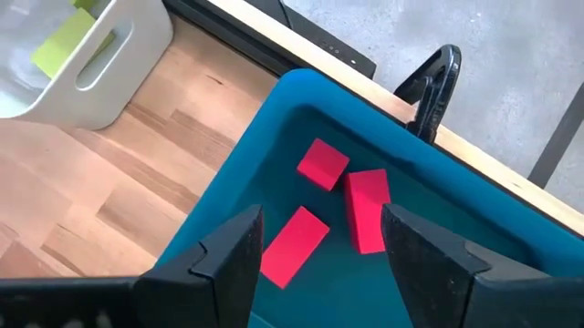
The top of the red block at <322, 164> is 3.4 cm above the table.
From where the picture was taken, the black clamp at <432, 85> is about 23.8 cm away.
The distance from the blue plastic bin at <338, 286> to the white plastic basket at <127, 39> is 25.4 cm.
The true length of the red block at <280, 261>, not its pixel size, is 6.0 cm.
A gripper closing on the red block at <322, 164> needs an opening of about 3.0 cm.
